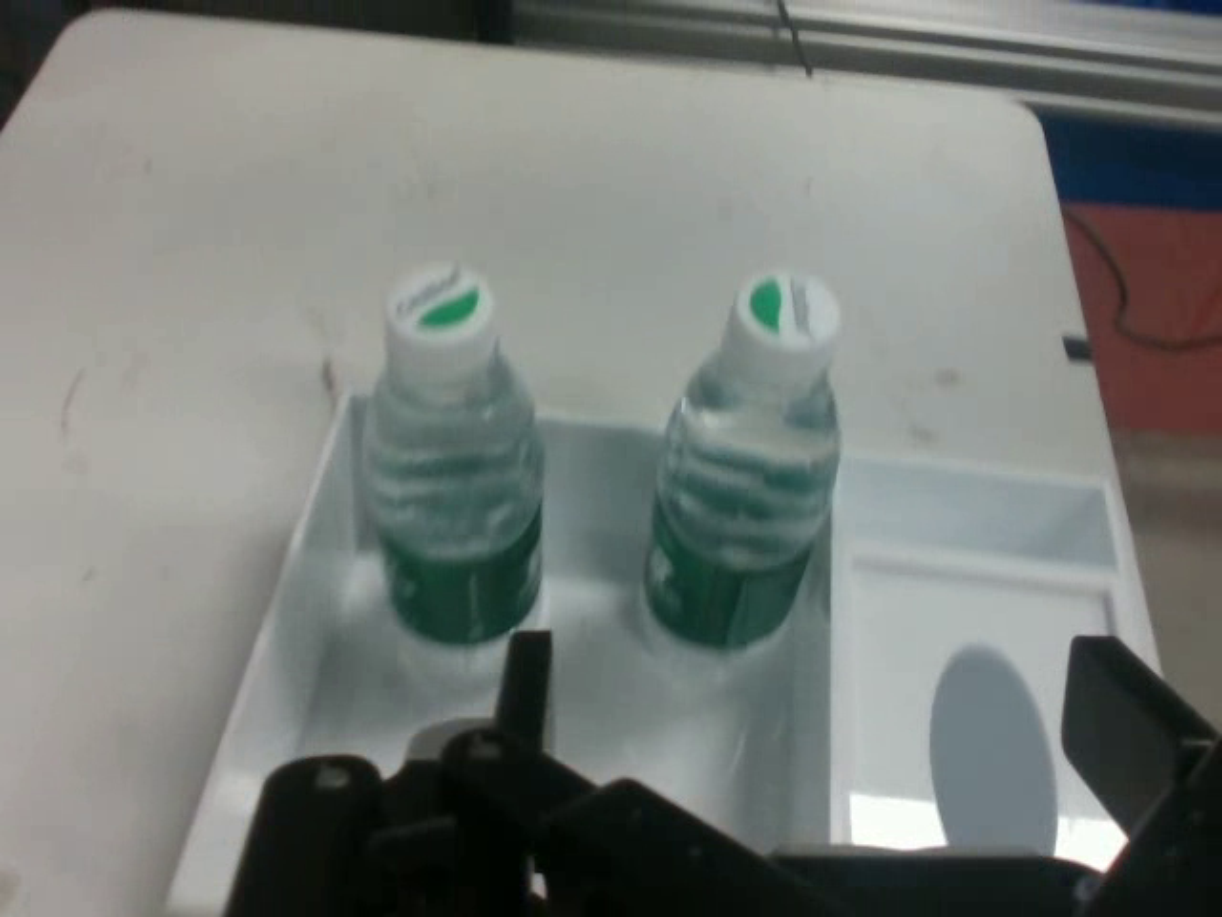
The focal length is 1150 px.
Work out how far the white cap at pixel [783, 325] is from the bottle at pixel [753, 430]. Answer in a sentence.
The Euclidean distance from the white cap at pixel [783, 325] to the bottle at pixel [753, 430] measures 3.9 cm.
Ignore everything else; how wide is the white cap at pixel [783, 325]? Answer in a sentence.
The width across the white cap at pixel [783, 325] works out to 3.0 cm.
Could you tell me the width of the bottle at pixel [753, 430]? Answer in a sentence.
The span of the bottle at pixel [753, 430] from edge to edge is 5.6 cm.
